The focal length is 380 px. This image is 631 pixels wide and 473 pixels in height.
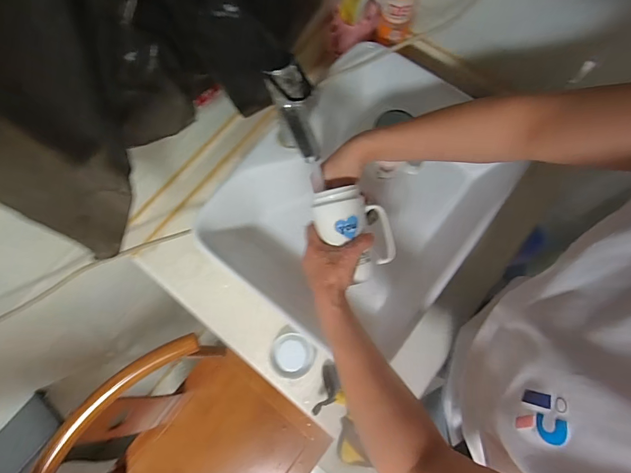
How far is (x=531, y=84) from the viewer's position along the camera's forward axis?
2.189ft

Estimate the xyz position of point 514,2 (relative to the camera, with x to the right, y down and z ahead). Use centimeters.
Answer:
(29.6, -34.8, 56.0)

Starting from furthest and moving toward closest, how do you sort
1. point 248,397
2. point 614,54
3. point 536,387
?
point 248,397, point 614,54, point 536,387

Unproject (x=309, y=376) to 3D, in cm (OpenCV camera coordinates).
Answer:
(-1.0, 23.8, 63.7)

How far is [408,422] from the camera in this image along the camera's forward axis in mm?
377

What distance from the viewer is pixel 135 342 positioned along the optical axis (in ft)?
3.586

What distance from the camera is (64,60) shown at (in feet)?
1.226

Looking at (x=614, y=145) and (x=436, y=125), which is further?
(x=436, y=125)

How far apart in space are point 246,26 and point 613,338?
0.489m

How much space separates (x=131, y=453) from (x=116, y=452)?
19.9 cm

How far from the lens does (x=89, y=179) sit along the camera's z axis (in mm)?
462

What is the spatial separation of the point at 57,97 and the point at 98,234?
176 millimetres

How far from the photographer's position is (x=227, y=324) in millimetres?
682

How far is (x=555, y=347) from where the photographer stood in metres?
0.255

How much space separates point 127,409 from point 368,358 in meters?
0.606

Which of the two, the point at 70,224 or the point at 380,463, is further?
the point at 70,224

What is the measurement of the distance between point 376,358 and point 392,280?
0.863 feet

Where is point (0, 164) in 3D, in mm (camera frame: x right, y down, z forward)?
(-299, -68, 358)

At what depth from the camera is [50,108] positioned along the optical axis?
386 millimetres

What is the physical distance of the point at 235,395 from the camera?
955mm

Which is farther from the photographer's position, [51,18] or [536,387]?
[51,18]

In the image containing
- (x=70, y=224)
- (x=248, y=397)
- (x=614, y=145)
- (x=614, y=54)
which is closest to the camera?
(x=614, y=145)

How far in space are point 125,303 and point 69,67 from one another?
2.775ft
